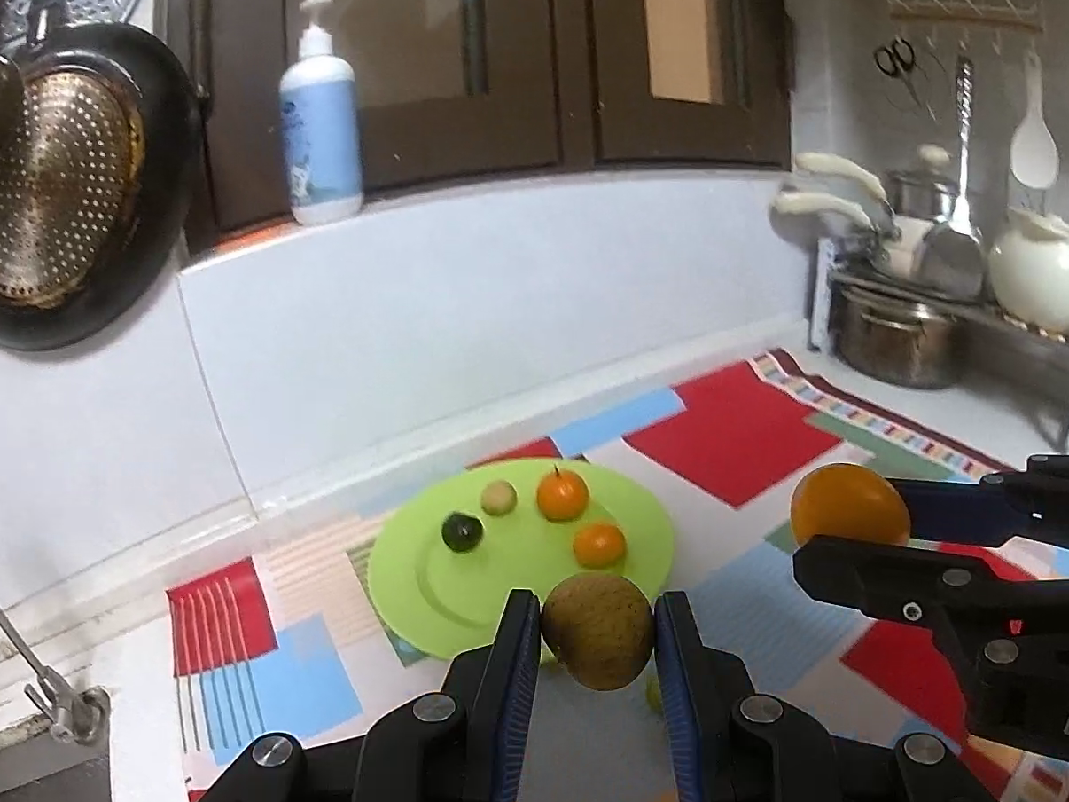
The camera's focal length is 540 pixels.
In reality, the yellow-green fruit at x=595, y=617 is 0.9 inches wide.
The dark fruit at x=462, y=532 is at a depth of 15.1 inches.
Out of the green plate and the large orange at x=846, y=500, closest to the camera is the large orange.
